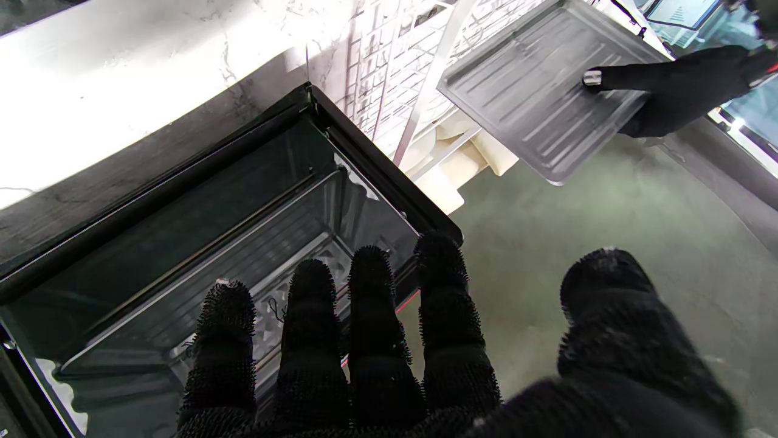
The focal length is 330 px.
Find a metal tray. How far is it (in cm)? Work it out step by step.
Pixel: (512, 84)
Edge pixels: (500, 31), (618, 130)
Apparent size = √((618 − 500)² + (130 − 31)²) = 154 px
Real size ≈ 16.8 cm
Distance from the camera = focal length × real size ÷ apparent size = 330 × 16.8 ÷ 154 = 36.0 cm
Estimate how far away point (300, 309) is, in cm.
10.7
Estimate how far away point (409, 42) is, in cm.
36.6
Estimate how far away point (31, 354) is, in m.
0.19
